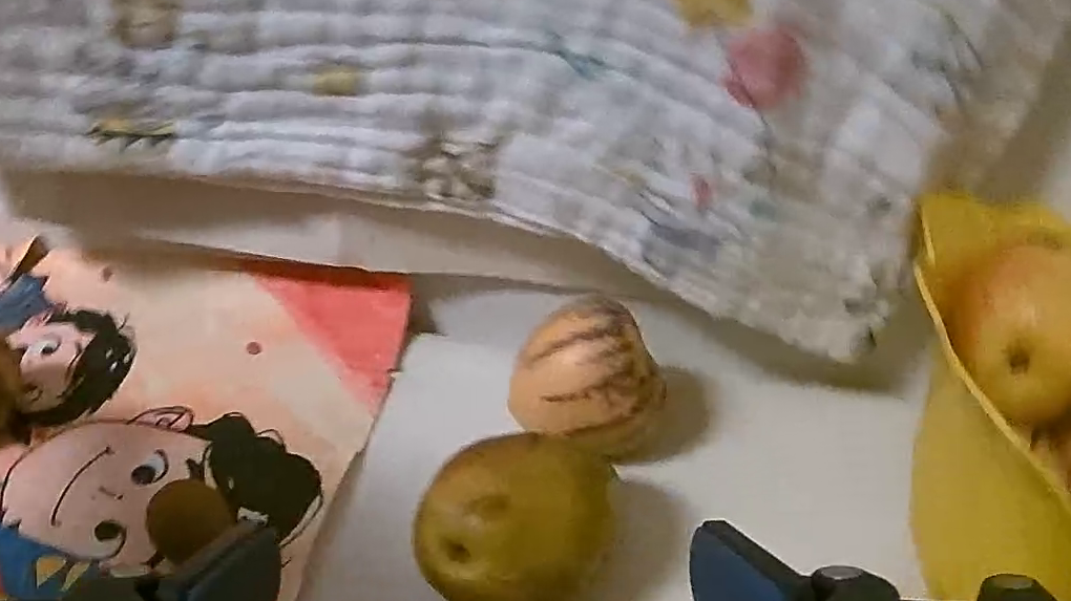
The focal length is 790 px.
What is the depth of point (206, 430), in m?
0.281
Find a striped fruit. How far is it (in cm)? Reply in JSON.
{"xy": [586, 376], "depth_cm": 24.9}
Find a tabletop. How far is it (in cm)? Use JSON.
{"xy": [771, 460], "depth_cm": 27.2}
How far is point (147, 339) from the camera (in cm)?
31.9
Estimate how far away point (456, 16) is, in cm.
23.5
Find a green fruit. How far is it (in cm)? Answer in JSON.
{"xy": [512, 529], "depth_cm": 19.1}
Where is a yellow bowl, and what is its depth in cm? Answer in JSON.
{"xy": [990, 514], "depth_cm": 16.2}
